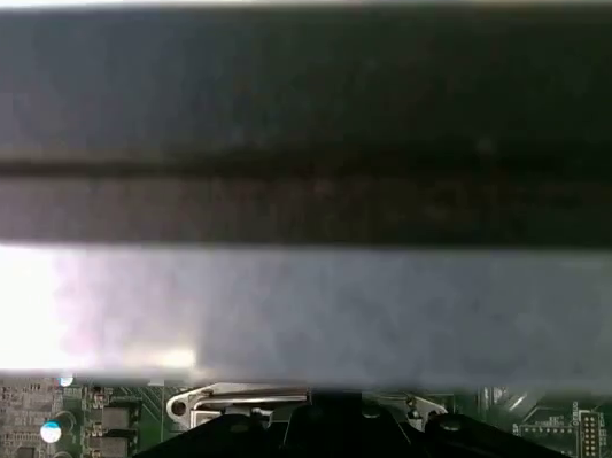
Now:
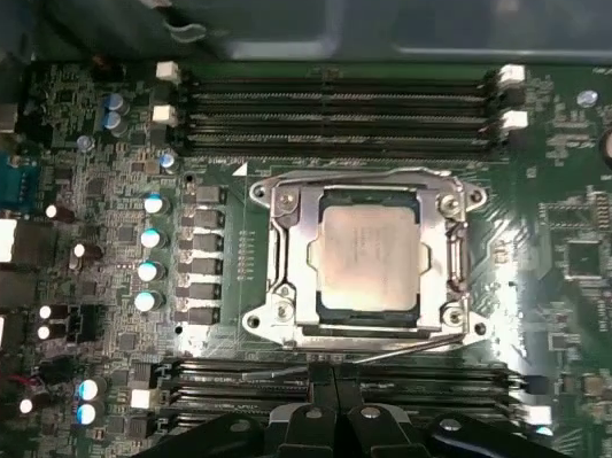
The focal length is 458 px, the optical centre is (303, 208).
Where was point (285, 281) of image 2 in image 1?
out of view
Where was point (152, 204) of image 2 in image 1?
[51, 433]
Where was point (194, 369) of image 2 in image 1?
out of view
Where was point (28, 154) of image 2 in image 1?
out of view
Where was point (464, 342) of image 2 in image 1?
out of view
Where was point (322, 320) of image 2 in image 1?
out of view
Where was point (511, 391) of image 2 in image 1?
out of view
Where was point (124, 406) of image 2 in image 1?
out of view
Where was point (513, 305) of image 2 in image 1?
out of view
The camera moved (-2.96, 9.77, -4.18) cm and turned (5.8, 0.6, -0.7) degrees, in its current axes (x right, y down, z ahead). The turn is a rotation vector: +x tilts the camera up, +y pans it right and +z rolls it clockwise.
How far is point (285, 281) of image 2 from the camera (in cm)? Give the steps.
Match in image 1: out of view, so can't triangulate
Depth ≈ 19.1 cm
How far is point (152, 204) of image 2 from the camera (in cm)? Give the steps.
Match in image 1: (51, 433)
Lens distortion: small
Corrected for the turn = (51, 433) rotated by (-5.8, -0.6, 0.7) degrees = (27, 492)
Parallax in y = 492 - 204 = 288 px
Pixels from centre = 492 - 208 = 284 px
Depth = (focal length × move down - pixels from centre × move ahead) / parallax = (458 × 9.77 - 284 × (-4.18)) / 288 = (4474.66 - (-1187.12)) / 288 = 5661.78 / 288 = 19.7 cm
